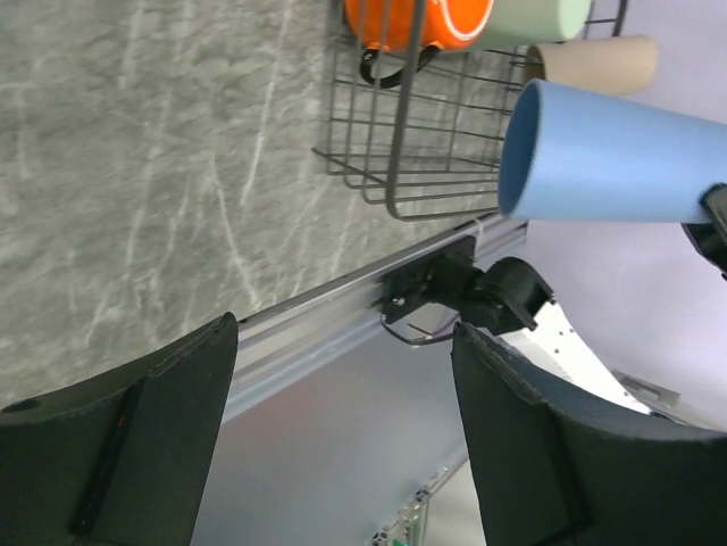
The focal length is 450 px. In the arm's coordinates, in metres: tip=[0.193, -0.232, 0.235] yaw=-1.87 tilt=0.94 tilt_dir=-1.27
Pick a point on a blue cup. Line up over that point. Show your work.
Blue cup: at (586, 156)
Going straight down, the gripper lands at: (98, 209)
Offset right in the picture ≈ 0.187 m
Offset up in the picture ≈ 0.038 m
Picture right, in the arm's axes = (cos(yaw), sin(yaw)) = (cos(-1.87), sin(-1.87)) = (-0.295, -0.956)
Picture up, in the arm's axes = (-sin(yaw), cos(yaw)) = (0.956, -0.295)
Move = offset right × picture right + offset up × picture up = 0.187 × (-0.295, -0.956) + 0.038 × (0.956, -0.295) = (-0.019, -0.190) m
Goal = tip + move = (0.193, -0.232) + (-0.019, -0.190) = (0.174, -0.422) m
Distance to move = √((-0.019)² + (-0.190)²) = 0.191 m
Lined up already (within 0.02 m)? 0.191 ≥ 0.02, so no
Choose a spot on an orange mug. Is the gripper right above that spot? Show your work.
Orange mug: at (452, 22)
Going straight down, the gripper lands at: (98, 209)
Offset right in the picture ≈ 0.217 m
Offset up in the picture ≈ 0.116 m
Picture right, in the arm's axes = (cos(yaw), sin(yaw)) = (cos(-1.87), sin(-1.87)) = (-0.295, -0.956)
Picture up, in the arm's axes = (-sin(yaw), cos(yaw)) = (0.956, -0.295)
Move = offset right × picture right + offset up × picture up = 0.217 × (-0.295, -0.956) + 0.116 × (0.956, -0.295) = (0.047, -0.242) m
Goal = tip + move = (0.193, -0.232) + (0.047, -0.242) = (0.240, -0.474) m
Distance to move = √(0.047² + (-0.242)²) = 0.247 m
Lined up (within 0.02 m)? 0.247 ≥ 0.02, so no
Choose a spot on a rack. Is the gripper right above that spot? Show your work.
Rack: at (417, 145)
Going straight down, the gripper lands at: (98, 209)
Offset right in the picture ≈ 0.338 m
Offset up in the picture ≈ 0.010 m
Picture right, in the arm's axes = (cos(yaw), sin(yaw)) = (cos(-1.87), sin(-1.87)) = (-0.295, -0.956)
Picture up, in the arm's axes = (-sin(yaw), cos(yaw)) = (0.956, -0.295)
Move = offset right × picture right + offset up × picture up = 0.338 × (-0.295, -0.956) + 0.010 × (0.956, -0.295) = (-0.090, -0.326) m
Goal = tip + move = (0.193, -0.232) + (-0.090, -0.326) = (0.103, -0.558) m
Distance to move = √((-0.090)² + (-0.326)²) = 0.338 m
Lined up (within 0.02 m)? 0.338 ≥ 0.02, so no
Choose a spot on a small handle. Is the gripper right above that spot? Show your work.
Small handle: at (369, 57)
Going straight down, the gripper lands at: (98, 209)
Offset right in the picture ≈ 0.214 m
Offset up in the picture ≈ 0.095 m
Picture right, in the arm's axes = (cos(yaw), sin(yaw)) = (cos(-1.87), sin(-1.87)) = (-0.295, -0.956)
Picture up, in the arm's axes = (-sin(yaw), cos(yaw)) = (0.956, -0.295)
Move = offset right × picture right + offset up × picture up = 0.214 × (-0.295, -0.956) + 0.095 × (0.956, -0.295) = (0.028, -0.233) m
Goal = tip + move = (0.193, -0.232) + (0.028, -0.233) = (0.221, -0.465) m
Distance to move = √(0.028² + (-0.233)²) = 0.235 m
Lined up (within 0.02 m)? 0.235 ≥ 0.02, so no
